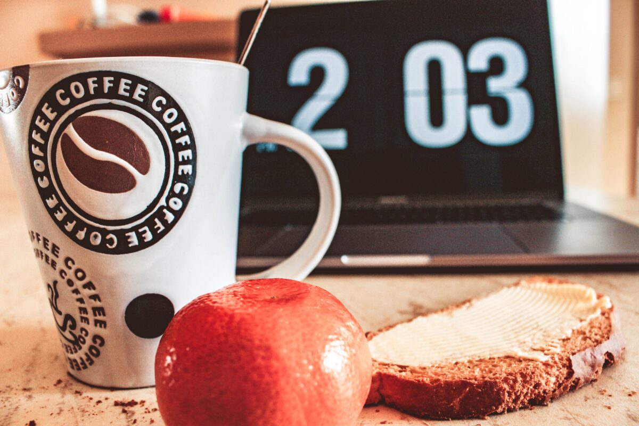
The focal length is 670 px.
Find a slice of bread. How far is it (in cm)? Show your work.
Pixel: (500, 367)
Opposite edges: (374, 380), (617, 322)
Span in pixels = √((617 − 374)² + (380 − 322)²) = 250 px
Actual span ≈ 10.5 cm
Depth = focal length × actual span ÷ span in pixels = 670 × 10.5 ÷ 250 = 28.1 cm
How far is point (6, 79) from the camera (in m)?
0.27
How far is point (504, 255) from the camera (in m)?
0.37
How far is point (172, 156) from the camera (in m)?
0.27
